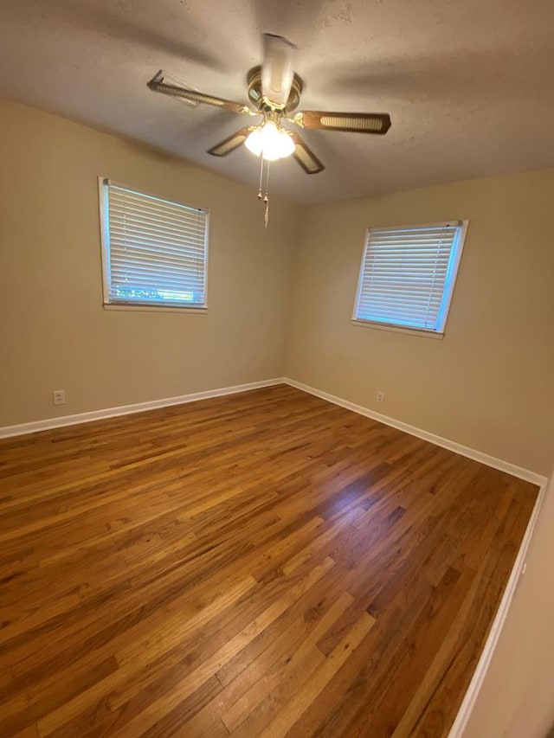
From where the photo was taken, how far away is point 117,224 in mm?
2686

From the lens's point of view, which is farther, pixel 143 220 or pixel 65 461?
pixel 143 220

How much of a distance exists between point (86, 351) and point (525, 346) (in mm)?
3870

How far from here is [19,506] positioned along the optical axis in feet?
5.87

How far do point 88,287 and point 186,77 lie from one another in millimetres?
1753

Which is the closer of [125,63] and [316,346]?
[125,63]

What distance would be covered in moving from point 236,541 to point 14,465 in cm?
175

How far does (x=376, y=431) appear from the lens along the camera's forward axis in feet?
10.6

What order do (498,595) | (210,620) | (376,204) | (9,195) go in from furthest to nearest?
(376,204) → (9,195) → (498,595) → (210,620)

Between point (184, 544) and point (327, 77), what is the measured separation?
2.64 metres

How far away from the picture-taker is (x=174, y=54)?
155cm

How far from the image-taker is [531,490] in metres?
2.43

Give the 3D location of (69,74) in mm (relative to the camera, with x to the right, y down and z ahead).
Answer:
(-1206, -1712, 1747)

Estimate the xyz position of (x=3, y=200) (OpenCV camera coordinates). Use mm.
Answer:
(-1978, -1223, 2176)

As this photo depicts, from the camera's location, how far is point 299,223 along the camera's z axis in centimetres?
411

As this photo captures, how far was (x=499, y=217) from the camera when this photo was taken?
258 centimetres

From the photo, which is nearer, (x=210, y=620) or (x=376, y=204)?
(x=210, y=620)

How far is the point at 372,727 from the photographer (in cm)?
102

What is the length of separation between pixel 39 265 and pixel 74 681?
8.61 feet

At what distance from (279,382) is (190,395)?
1.45m

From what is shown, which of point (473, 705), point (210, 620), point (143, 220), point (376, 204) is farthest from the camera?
point (376, 204)

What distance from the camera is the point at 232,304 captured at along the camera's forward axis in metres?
3.70

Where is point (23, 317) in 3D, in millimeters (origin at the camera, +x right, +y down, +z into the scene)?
(-2030, -409, 2408)
